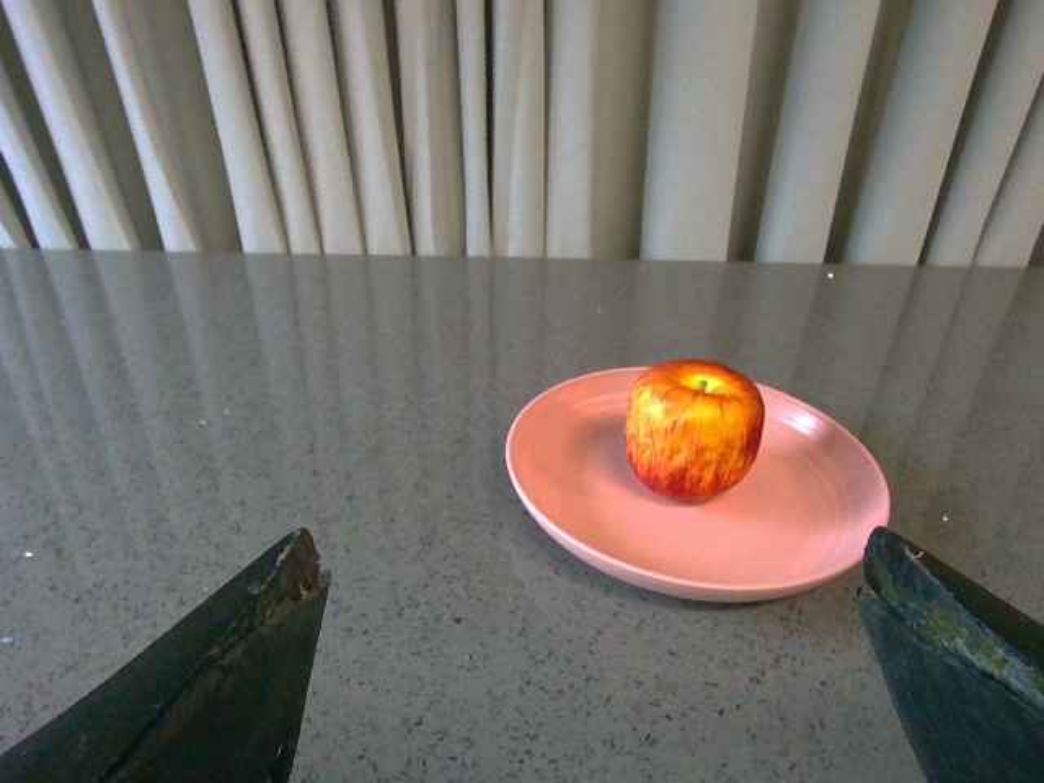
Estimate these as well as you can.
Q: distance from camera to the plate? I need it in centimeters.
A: 32.7
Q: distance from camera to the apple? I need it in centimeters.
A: 30.7
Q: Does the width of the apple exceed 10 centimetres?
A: No.
